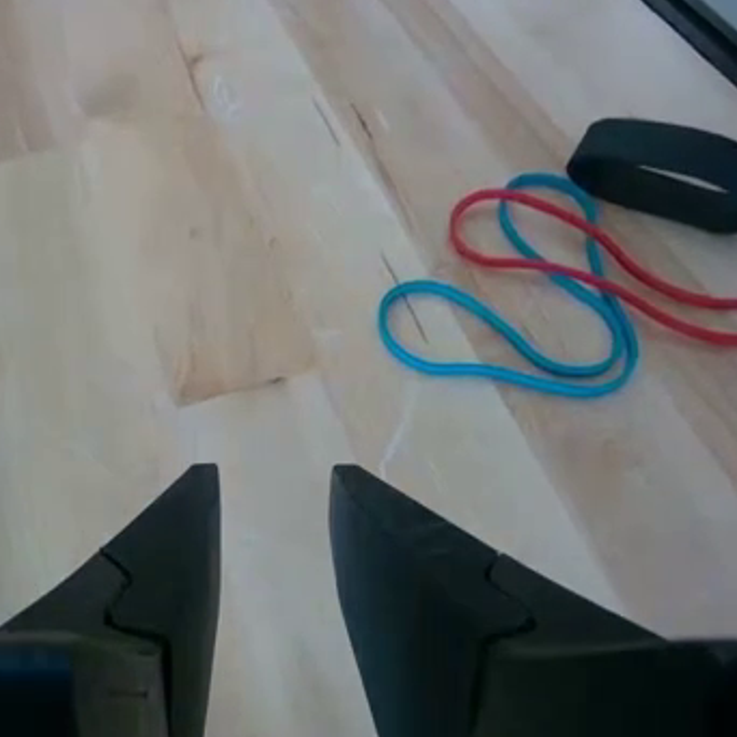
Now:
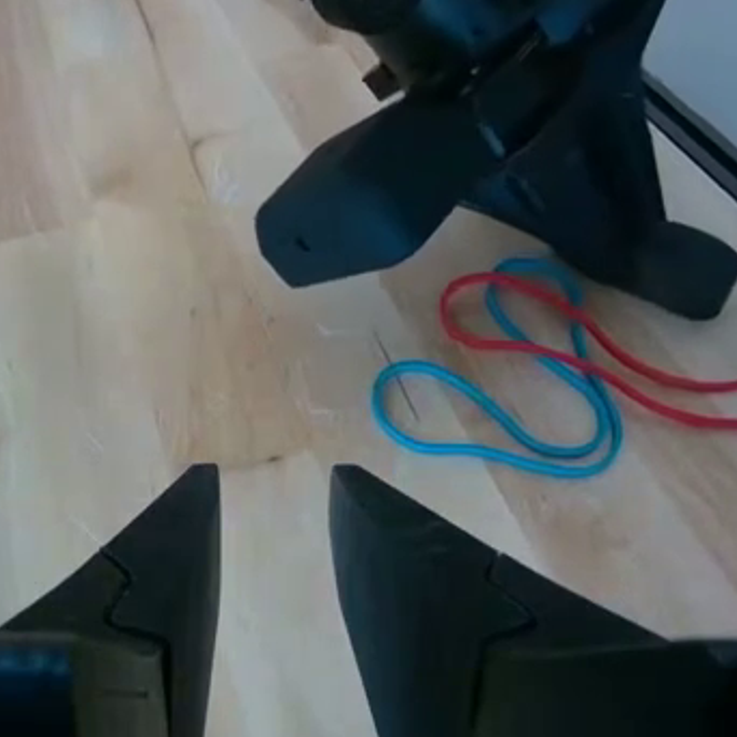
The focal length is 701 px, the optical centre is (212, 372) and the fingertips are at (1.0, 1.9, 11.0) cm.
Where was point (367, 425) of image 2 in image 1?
[373, 346]
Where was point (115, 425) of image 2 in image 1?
[113, 349]
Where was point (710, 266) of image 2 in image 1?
[733, 182]
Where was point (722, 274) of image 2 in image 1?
out of view
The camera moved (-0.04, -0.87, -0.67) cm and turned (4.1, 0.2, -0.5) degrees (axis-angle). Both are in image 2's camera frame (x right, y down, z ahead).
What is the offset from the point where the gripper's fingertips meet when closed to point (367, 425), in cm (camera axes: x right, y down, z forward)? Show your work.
In image 1: (373, 346)
Lens distortion: small
Corrected for the turn = (373, 346) rotated by (-4.1, -0.2, 0.5) degrees = (370, 398)
Disparity in y = 398 - 425 = -27 px
Pixels from centre = 398 - 372 = 26 px
Depth = (focal length · move down - pixels from centre · move ahead) / disparity = (701 · (-0.87) - 26 · (-0.67)) / (-27) = (-609.87 - (-17.42)) / (-27) = -592.45 / (-27) = 21.9 cm
Right of the camera = (x - centre x) · depth / focal length = (367 - 212) · 21.9 / 701 = 4.8 cm
Down from the camera = (y - centre y) · depth / focal length = (425 - 372) · 21.9 / 701 = 1.7 cm
From the fingertips = (right, down, depth) - fingertips = (4.8, 1.7, 21.9) - (1.0, 1.9, 11.0) = (3.8, -0.2, 10.9) cm
Would the fingertips close on that exact spot? no
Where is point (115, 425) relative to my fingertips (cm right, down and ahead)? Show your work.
In image 1: (113, 349)
Lens distortion: small
Corrected for the turn = (113, 349) rotated by (-4.1, -0.2, 0.5) degrees = (110, 398)
Disparity in y = 398 - 425 = -27 px
Pixels from centre = 398 - 372 = 26 px
Depth = (focal length · move down - pixels from centre · move ahead) / disparity = (701 · (-0.87) - 26 · (-0.67)) / (-27) = (-609.87 - (-17.42)) / (-27) = -592.45 / (-27) = 21.9 cm
Right of the camera = (x - centre x) · depth / focal length = (115 - 212) · 21.9 / 701 = -3.0 cm
Down from the camera = (y - centre y) · depth / focal length = (425 - 372) · 21.9 / 701 = 1.7 cm
From the fingertips = (right, down, depth) - fingertips = (-3.0, 1.7, 21.9) - (1.0, 1.9, 11.0) = (-4.0, -0.2, 10.9) cm
Would the fingertips close on that exact spot? no
